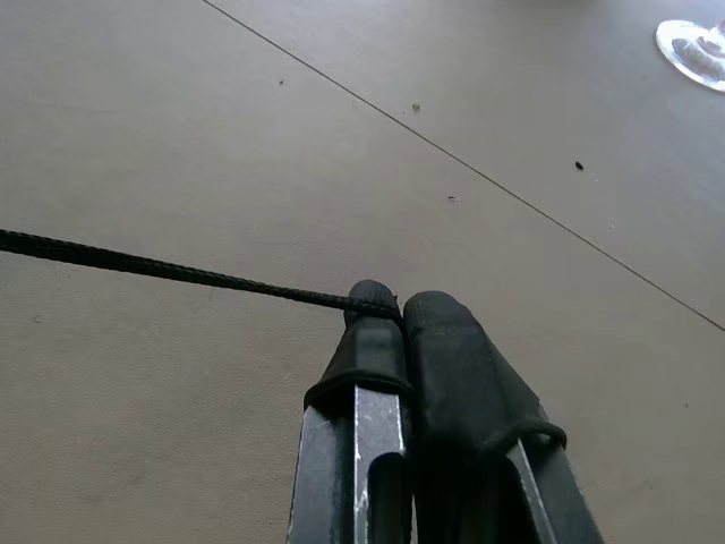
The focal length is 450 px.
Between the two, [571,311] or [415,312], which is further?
[571,311]

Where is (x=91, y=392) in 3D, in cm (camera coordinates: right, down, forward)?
(-7.1, 3.3, 11.9)

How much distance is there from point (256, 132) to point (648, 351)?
0.552ft

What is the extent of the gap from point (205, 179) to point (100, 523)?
106mm

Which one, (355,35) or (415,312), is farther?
(355,35)

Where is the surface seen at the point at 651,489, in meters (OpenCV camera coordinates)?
(0.093, 0.068, 0.136)

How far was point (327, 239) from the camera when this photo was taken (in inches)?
6.10

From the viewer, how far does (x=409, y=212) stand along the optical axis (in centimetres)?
16.8

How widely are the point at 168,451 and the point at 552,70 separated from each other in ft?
0.796

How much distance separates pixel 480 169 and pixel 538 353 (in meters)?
0.079

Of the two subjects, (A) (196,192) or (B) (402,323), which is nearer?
(B) (402,323)

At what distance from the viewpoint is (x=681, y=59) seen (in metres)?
0.262

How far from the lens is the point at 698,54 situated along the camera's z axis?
264mm

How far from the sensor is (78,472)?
0.110 m

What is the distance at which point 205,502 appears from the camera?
112mm

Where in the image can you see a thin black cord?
[171,271]

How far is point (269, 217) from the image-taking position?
154 millimetres

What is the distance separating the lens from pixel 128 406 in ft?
0.392
